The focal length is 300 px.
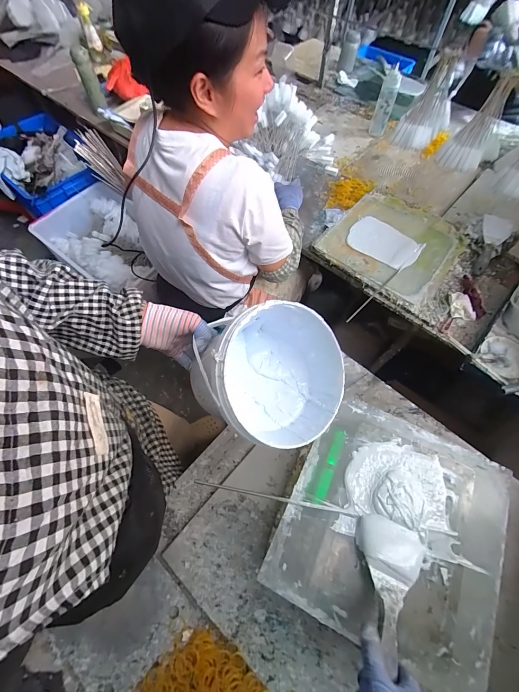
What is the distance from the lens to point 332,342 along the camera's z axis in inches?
18.18

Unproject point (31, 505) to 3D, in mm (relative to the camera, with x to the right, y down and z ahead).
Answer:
(-152, 106, 197)

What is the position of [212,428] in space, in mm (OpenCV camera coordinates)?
(-205, 356, 1282)

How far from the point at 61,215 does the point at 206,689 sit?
164.0 cm

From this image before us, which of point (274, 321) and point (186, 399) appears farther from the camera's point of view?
point (186, 399)

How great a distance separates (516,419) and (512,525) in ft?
1.578

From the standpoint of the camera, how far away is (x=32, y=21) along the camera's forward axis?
4.335ft

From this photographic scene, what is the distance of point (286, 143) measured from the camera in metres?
1.122

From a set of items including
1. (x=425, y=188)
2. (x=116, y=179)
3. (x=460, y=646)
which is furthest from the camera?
(x=116, y=179)

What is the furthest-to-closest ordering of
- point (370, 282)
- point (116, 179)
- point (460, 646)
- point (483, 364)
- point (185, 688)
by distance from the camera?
point (116, 179)
point (370, 282)
point (483, 364)
point (185, 688)
point (460, 646)

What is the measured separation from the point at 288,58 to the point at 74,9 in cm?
106.8

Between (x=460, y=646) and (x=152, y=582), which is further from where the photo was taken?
(x=152, y=582)

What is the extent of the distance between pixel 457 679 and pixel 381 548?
0.170 metres

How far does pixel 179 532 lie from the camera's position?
0.596 metres

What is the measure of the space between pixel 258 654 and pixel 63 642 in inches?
13.46

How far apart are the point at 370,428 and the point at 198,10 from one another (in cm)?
71.1

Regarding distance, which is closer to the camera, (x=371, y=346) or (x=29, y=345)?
(x=29, y=345)

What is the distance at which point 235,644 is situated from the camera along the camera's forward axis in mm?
516

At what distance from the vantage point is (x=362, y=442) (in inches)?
21.72

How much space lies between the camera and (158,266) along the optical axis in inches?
31.80

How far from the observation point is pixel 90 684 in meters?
0.498

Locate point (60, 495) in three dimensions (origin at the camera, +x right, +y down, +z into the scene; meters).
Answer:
(-0.148, 0.111, 0.220)

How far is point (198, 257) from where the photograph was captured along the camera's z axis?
65.3 cm
